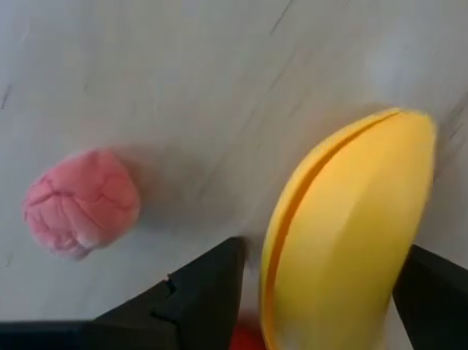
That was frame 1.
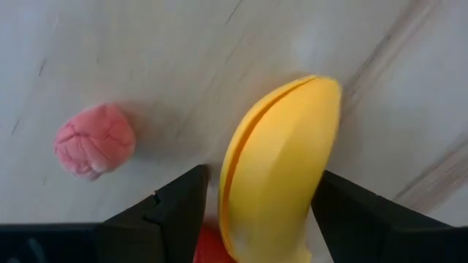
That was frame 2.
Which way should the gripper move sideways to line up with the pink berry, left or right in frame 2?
Left

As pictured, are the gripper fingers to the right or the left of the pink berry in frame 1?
Right

